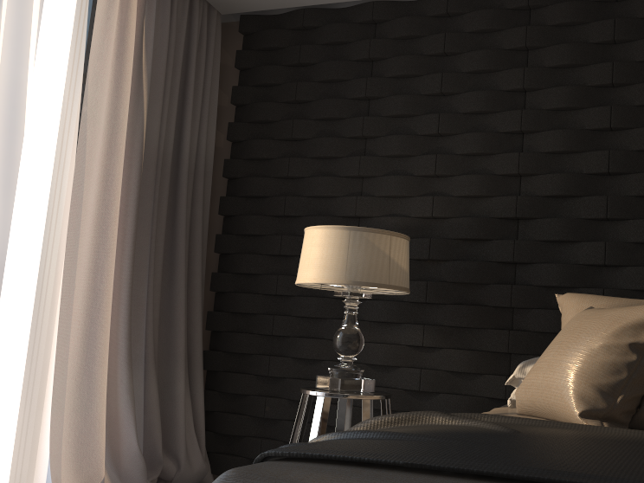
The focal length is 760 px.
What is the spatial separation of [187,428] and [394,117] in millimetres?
1787

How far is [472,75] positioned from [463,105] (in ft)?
0.49

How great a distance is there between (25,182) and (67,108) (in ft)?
1.18

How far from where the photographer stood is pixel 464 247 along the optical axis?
135 inches

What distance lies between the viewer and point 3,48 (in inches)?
116

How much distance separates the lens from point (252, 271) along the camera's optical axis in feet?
12.9

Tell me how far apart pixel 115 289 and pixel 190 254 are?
62 cm

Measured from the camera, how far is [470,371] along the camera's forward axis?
10.8ft

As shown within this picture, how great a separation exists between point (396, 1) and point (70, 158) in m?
1.70

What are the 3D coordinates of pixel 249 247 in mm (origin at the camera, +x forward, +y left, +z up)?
(4003, 363, -33)

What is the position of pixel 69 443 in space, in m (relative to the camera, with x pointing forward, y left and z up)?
(3.27, 1.01, -0.82)

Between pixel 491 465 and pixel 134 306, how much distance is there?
8.16ft

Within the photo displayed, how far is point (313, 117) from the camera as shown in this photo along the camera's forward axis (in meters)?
3.91

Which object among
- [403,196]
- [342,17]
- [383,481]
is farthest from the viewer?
[342,17]

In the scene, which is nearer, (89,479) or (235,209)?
(89,479)

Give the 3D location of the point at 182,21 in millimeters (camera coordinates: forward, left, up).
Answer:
(3923, 681, 1093)

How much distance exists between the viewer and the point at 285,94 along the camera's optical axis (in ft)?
13.1

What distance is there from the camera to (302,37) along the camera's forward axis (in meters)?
4.05

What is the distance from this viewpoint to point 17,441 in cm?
310

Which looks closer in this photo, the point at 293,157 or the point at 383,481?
the point at 383,481

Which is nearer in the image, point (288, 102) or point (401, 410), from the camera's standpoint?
point (401, 410)

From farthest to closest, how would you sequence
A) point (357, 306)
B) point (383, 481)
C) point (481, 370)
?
point (481, 370) → point (357, 306) → point (383, 481)

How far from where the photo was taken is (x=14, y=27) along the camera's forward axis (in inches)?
117
